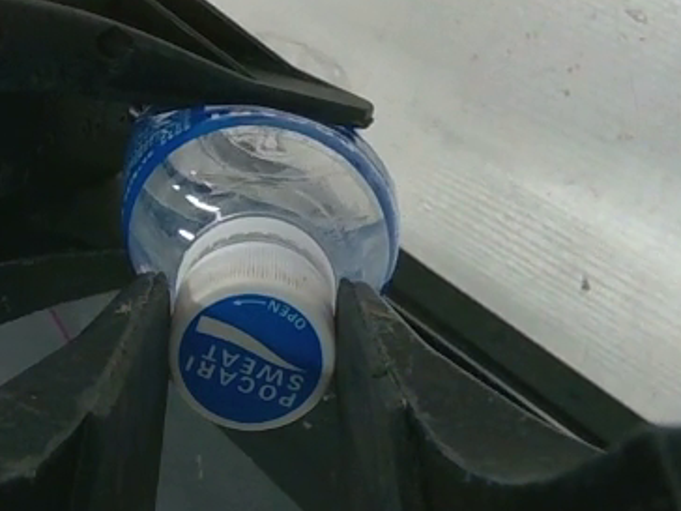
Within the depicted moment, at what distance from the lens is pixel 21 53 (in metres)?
0.17

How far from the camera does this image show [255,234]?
0.452 feet

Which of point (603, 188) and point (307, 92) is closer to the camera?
point (307, 92)

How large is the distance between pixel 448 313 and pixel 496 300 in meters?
0.03

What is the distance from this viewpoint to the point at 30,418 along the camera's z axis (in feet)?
0.26

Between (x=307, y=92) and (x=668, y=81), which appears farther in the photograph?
(x=668, y=81)

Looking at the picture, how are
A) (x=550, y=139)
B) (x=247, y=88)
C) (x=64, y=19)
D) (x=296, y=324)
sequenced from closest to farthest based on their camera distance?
(x=296, y=324) → (x=64, y=19) → (x=247, y=88) → (x=550, y=139)

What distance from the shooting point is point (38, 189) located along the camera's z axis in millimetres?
220

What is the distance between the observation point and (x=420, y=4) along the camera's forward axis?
428 millimetres

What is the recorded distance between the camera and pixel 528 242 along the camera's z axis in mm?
409

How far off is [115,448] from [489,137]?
347 mm

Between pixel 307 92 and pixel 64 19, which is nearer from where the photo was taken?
pixel 64 19

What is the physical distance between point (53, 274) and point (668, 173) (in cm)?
27.6

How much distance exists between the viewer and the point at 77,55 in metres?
0.18

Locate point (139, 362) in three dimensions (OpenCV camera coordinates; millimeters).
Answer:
(-27, 14, 107)

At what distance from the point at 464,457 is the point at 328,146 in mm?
134

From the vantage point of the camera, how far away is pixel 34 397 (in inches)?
3.37

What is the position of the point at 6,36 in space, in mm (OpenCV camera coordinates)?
(-74, -48, 170)

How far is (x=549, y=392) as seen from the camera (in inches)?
16.30

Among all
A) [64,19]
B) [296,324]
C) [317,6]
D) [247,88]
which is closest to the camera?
[296,324]

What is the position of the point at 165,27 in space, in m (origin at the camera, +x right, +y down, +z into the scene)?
(-0.049, -0.064, 0.220)

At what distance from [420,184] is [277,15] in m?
0.14

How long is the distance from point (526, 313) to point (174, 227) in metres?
0.27
